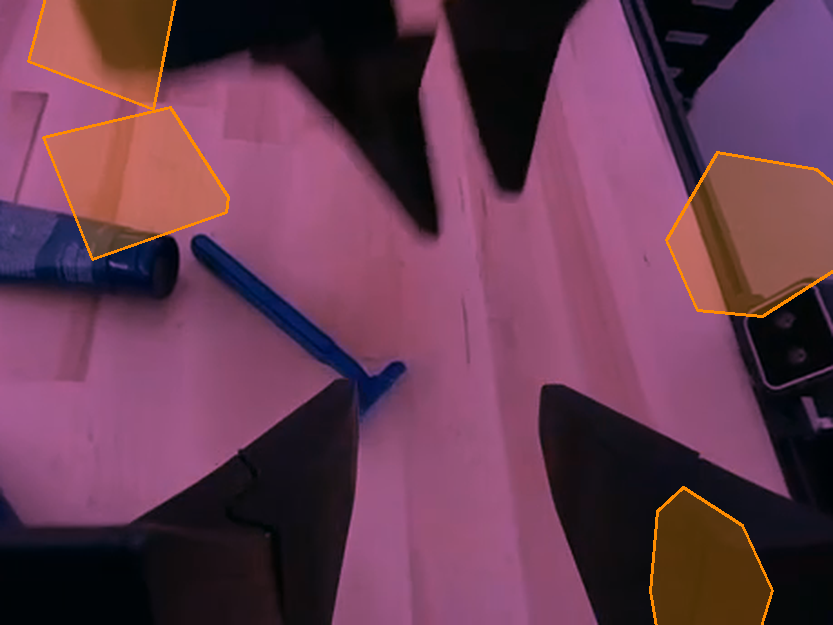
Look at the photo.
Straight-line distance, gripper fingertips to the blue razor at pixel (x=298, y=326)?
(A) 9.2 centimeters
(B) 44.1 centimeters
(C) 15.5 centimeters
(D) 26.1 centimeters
C
